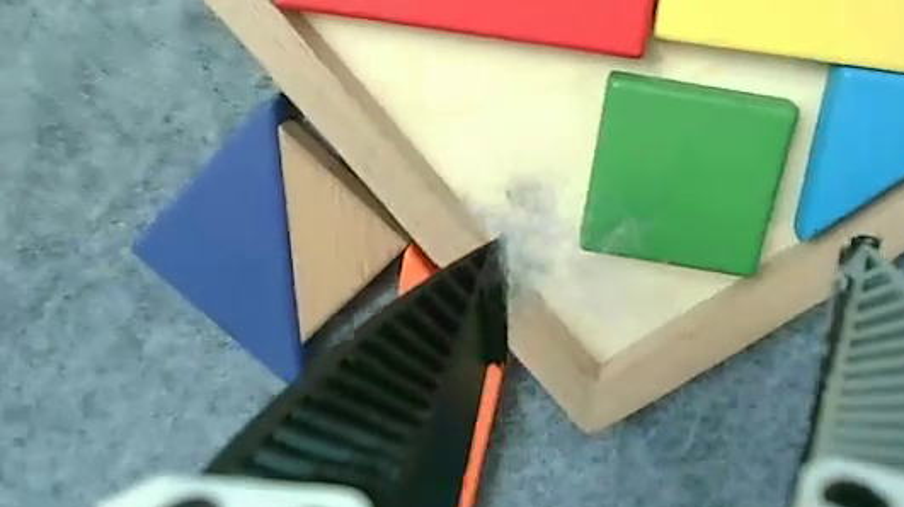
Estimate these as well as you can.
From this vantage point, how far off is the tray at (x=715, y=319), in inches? From the viewpoint of this photo, the tray at (x=715, y=319) is 6.2 in away.
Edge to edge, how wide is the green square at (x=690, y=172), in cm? From the image, the width of the green square at (x=690, y=172) is estimated at 3.6 cm.
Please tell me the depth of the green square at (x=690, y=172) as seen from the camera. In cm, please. Relative to the camera, the green square at (x=690, y=172) sits at a depth of 14.7 cm.
